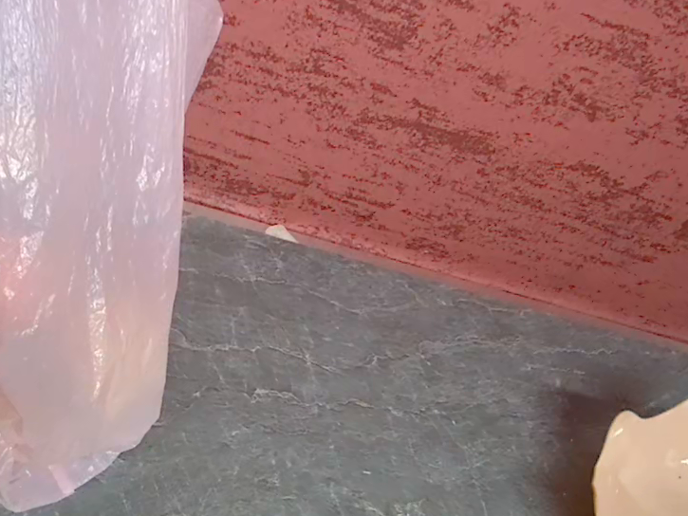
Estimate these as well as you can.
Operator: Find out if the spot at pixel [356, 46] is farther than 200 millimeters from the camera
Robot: Yes
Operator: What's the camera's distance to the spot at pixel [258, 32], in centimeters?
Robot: ~50.2 centimeters
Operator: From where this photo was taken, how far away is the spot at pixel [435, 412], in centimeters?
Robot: ~58.0 centimeters
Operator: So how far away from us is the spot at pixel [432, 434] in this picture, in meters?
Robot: ~0.563 meters
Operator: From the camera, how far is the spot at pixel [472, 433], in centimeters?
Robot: ~58.9 centimeters
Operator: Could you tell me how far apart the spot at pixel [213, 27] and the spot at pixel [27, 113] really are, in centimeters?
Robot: ~19.9 centimeters
